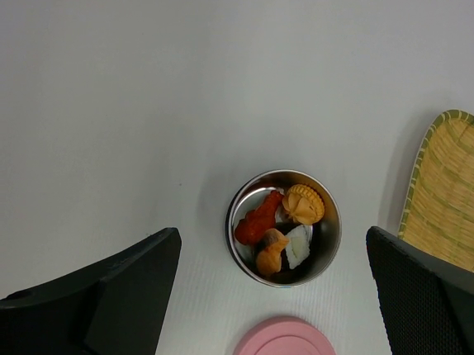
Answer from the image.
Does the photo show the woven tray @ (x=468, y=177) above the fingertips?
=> yes
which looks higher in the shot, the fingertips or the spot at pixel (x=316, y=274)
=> the fingertips
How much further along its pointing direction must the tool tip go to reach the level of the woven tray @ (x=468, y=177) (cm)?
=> 23.0 centimetres
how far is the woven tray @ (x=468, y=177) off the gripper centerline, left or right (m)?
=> 0.279 metres right
